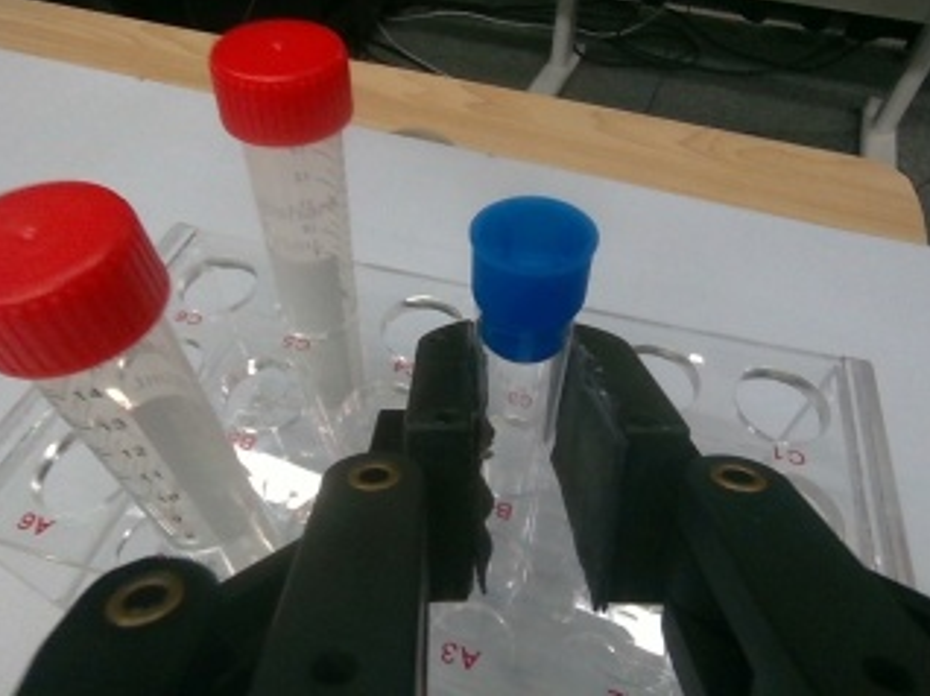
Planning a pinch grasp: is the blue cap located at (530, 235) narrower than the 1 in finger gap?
Yep
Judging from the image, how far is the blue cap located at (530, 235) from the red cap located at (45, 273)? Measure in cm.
Approx. 5 cm
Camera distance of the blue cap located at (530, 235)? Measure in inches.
Approx. 3 in
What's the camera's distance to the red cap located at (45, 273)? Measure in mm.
Approx. 61 mm
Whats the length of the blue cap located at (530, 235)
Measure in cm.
Approx. 2 cm
